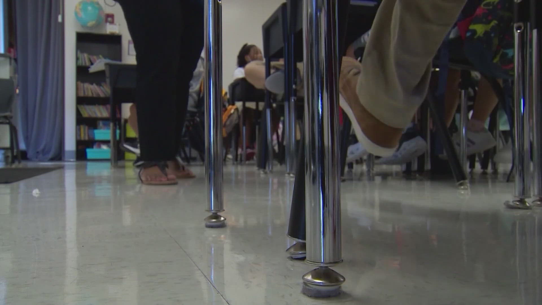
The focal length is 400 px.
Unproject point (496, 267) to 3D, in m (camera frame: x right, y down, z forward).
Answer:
(0.24, 0.12, 0.42)

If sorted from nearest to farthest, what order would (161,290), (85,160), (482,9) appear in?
(161,290), (482,9), (85,160)

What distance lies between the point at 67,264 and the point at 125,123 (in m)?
5.01

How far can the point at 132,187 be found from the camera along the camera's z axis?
1.39 m

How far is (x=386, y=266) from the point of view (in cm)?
42

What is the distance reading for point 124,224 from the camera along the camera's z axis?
2.29ft

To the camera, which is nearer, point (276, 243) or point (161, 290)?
point (161, 290)

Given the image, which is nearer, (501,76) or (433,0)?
(433,0)

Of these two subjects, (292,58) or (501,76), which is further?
(292,58)

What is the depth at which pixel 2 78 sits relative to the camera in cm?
350

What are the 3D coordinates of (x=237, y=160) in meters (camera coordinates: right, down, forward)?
(-0.35, 0.09, 4.13)

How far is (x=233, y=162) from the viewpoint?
12.5 ft

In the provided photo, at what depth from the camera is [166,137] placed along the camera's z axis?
138 centimetres

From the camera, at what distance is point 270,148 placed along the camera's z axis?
82.8 inches

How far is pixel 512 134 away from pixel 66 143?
5.25m

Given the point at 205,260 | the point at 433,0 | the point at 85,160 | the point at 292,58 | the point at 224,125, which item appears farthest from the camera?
the point at 85,160

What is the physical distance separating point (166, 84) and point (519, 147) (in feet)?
3.37

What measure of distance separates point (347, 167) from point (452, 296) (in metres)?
2.37

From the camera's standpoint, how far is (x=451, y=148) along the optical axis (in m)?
1.28

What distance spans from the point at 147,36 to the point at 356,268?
1.10 meters

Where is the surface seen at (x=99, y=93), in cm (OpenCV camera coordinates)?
(-227, -78, 530)

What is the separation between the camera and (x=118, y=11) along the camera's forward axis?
5.54m

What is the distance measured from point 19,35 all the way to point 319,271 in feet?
21.1
